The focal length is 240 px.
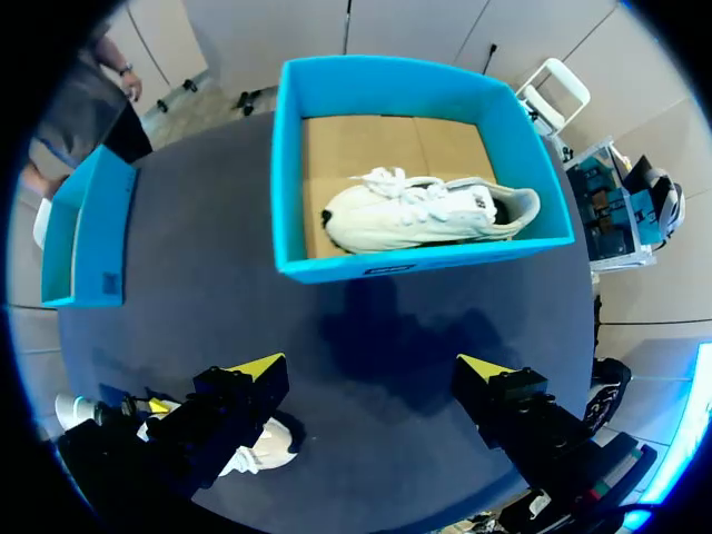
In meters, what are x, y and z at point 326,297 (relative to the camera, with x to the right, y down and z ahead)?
(-0.063, 0.034, 0.321)

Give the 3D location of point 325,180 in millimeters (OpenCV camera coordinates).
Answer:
(-71, -142, 335)

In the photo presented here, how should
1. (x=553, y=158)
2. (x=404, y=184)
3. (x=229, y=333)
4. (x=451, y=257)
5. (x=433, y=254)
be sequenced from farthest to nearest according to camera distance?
(x=553, y=158)
(x=229, y=333)
(x=404, y=184)
(x=451, y=257)
(x=433, y=254)

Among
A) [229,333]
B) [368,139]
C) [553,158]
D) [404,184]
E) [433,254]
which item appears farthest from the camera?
[553,158]

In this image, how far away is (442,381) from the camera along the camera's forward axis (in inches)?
12.99

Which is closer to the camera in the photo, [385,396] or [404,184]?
[404,184]

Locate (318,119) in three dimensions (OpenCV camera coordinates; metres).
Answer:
(-0.094, -0.272, 0.343)

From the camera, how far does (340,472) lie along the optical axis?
289 mm

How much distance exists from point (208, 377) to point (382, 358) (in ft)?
0.918

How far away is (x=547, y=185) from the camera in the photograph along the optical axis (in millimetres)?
262

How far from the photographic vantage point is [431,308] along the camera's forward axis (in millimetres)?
340

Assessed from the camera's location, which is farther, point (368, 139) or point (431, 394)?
point (368, 139)

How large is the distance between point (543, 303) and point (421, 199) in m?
0.339

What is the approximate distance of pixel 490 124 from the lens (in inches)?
13.74

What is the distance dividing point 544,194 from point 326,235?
1.122 feet

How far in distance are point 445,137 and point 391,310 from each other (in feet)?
1.098

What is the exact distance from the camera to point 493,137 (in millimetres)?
354

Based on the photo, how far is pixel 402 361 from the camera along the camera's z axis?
0.326m

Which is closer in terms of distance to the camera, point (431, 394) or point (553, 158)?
point (431, 394)

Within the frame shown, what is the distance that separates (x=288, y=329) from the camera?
309mm

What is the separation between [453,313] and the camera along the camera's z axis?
344 mm

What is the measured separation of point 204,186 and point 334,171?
23.4 cm

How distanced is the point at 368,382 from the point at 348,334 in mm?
78
